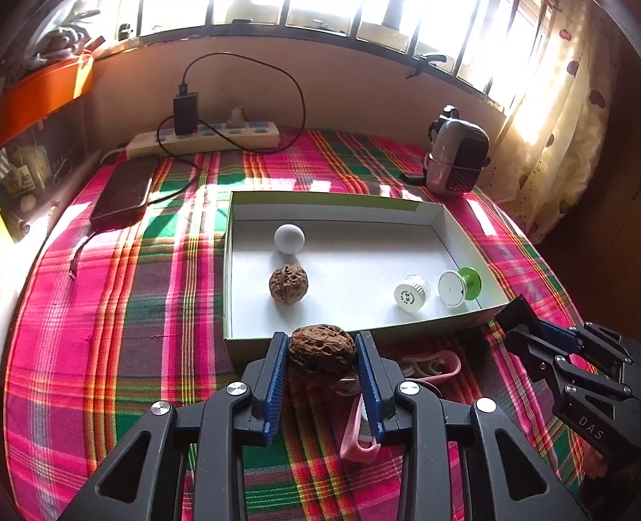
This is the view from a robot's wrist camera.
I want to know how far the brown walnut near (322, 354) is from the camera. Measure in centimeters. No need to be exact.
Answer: 10cm
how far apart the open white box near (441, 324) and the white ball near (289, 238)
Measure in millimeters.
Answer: 140mm
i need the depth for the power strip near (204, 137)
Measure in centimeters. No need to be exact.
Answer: 34cm
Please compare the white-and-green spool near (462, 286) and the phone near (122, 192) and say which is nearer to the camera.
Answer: the white-and-green spool
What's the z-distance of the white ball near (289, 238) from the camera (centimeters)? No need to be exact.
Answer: 22cm
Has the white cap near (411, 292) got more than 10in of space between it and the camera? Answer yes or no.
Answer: no
